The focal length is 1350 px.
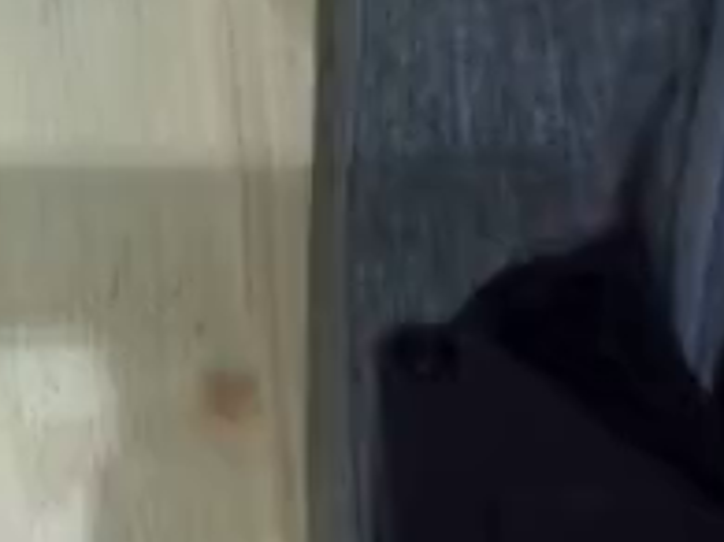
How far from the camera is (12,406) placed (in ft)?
0.85

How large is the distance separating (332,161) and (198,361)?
1.89 inches

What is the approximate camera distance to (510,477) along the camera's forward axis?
0.416 ft

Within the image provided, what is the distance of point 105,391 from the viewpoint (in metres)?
0.26

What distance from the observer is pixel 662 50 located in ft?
0.65

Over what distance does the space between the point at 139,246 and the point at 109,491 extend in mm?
47

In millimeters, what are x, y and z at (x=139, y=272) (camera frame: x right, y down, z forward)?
(-43, 0, 264)

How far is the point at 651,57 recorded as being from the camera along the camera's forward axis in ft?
0.65

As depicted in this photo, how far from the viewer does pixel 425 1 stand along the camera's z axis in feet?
0.71

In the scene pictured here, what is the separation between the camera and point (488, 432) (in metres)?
0.13

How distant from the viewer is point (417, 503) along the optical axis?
12.4cm

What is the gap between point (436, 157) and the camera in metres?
0.22

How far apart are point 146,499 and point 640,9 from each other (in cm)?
13.2

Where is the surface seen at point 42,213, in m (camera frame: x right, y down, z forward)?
(-0.062, -0.011, 0.261)

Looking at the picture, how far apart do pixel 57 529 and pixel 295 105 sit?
9.4cm

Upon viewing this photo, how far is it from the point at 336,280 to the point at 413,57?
0.206 ft

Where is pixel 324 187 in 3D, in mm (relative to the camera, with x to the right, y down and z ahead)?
(-8, -17, 272)

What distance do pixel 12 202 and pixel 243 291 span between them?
4.8 centimetres
